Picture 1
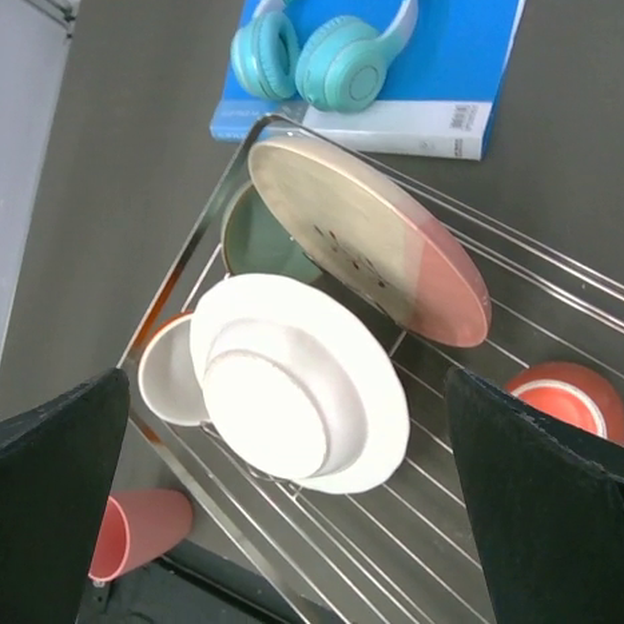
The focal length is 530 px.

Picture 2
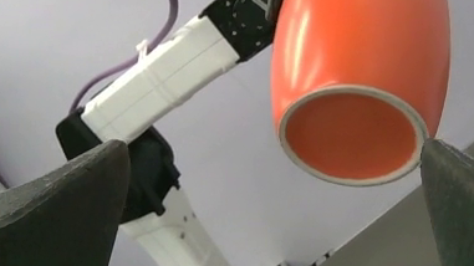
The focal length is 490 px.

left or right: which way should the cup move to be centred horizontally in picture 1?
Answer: right
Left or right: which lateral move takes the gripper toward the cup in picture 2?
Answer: right
